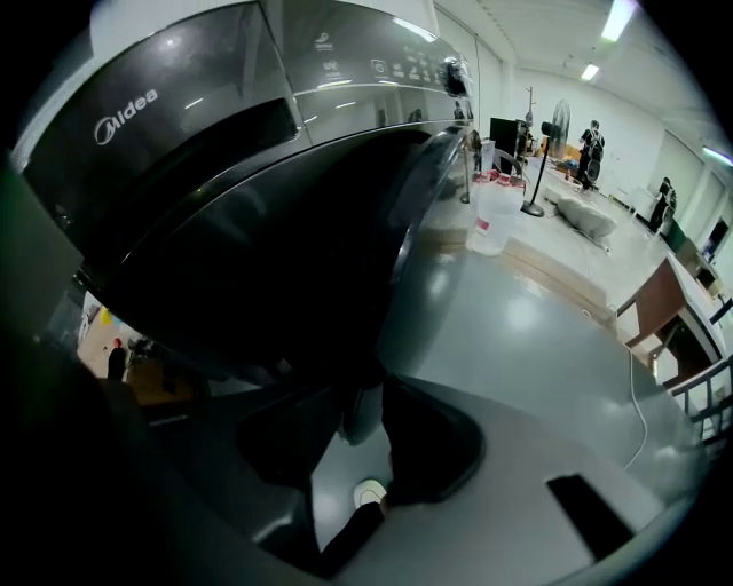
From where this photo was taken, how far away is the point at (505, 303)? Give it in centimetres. It's 74.8 centimeters away.
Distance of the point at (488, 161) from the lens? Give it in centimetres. It's 124.6 centimeters away.
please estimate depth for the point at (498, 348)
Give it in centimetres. I'd estimate 61.8 centimeters.
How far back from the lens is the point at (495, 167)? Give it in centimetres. Maybe 135.6 centimeters.
